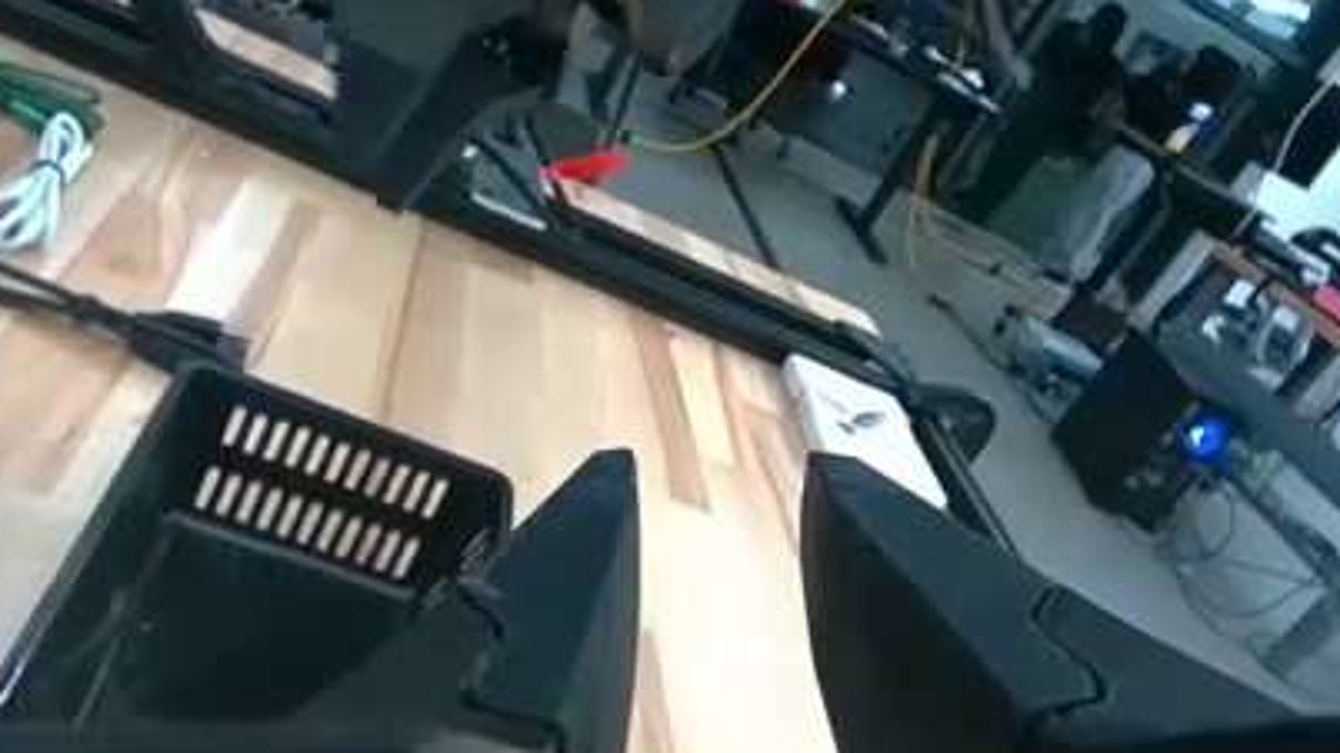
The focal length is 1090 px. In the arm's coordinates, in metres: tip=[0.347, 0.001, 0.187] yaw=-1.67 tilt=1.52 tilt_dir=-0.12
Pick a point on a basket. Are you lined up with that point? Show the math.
Basket: pixel (291, 524)
Spot straight below the gripper: below the image
Error right in the image ~ -0.051 m
Error up in the image ~ 0.206 m
Image right, in the arm's axes = (cos(yaw), sin(yaw)) = (cos(-1.67), sin(-1.67)) = (-0.099, -0.995)
Image up, in the arm's axes = (-sin(yaw), cos(yaw)) = (0.995, -0.099)
Move = error right * image right + error up * image up = -0.051 * (-0.099, -0.995) + 0.206 * (0.995, -0.099) = (0.210, 0.030) m
Goal = tip + move = (0.347, 0.001) + (0.210, 0.030) = (0.557, 0.031) m
Length of the move = sqrt(0.210**2 + 0.030**2) = 0.212 m
Lined up (within 0.02 m)? 0.212 >= 0.02, so no
